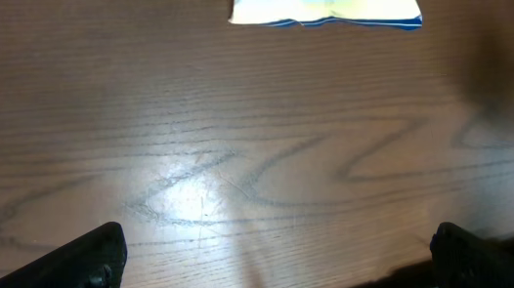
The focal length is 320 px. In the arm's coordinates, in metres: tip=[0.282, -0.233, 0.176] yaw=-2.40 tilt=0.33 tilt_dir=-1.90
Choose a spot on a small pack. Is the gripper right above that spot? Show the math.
Small pack: at (287, 2)
Going straight down, the gripper lands at: (211, 106)
Error right in the picture ~ 0.061 m
Error up in the picture ~ 0.083 m
Picture right, in the arm's axes = (cos(yaw), sin(yaw)) = (cos(-2.40), sin(-2.40)) = (-0.737, -0.675)
Picture up, in the arm's axes = (-sin(yaw), cos(yaw)) = (0.675, -0.737)
Move = error right * picture right + error up * picture up = 0.061 * (-0.737, -0.675) + 0.083 * (0.675, -0.737) = (0.011, -0.102) m
Target = tip + move = (0.282, -0.233) + (0.011, -0.102) = (0.293, -0.335) m
Distance to move = sqrt(0.011**2 + (-0.102)**2) = 0.103 m
Lined up (within 0.02 m)? 0.103 >= 0.02, so no
